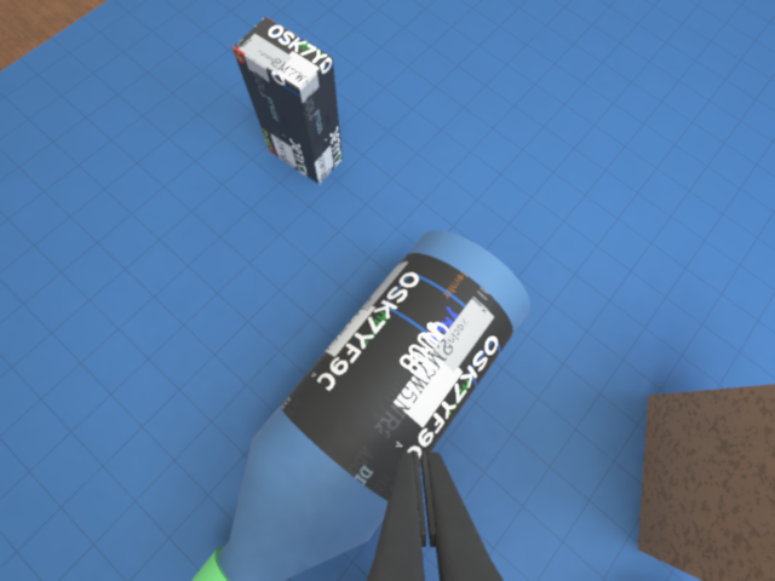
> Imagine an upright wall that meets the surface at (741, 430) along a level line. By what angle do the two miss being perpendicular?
90 deg
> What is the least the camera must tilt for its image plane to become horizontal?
17 deg
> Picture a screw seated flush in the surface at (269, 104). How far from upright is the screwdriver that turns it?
90 deg
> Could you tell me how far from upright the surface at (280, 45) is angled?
90 deg
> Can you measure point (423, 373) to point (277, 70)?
15 centimetres
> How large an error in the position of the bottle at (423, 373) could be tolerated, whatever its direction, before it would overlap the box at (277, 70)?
8 centimetres
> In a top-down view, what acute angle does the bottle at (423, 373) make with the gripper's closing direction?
51 deg
